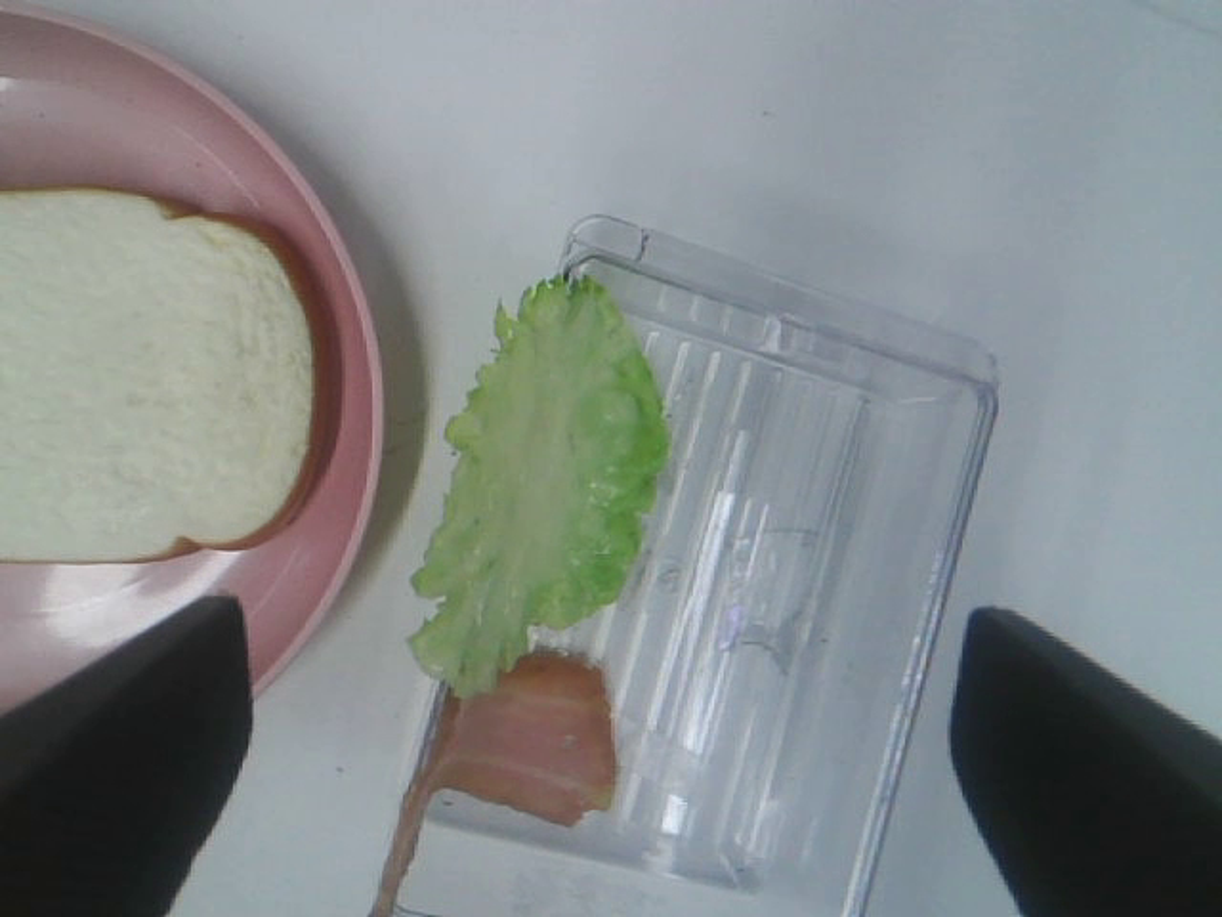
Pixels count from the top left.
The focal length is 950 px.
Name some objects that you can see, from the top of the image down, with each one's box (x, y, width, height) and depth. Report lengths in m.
pink plate: [0, 4, 382, 707]; 0.268 m
white bread slice: [0, 189, 315, 373]; 0.259 m
clear plastic tray: [430, 218, 567, 697]; 0.318 m
green lettuce leaf: [411, 277, 257, 420]; 0.268 m
pink ham slice: [370, 651, 247, 266]; 0.297 m

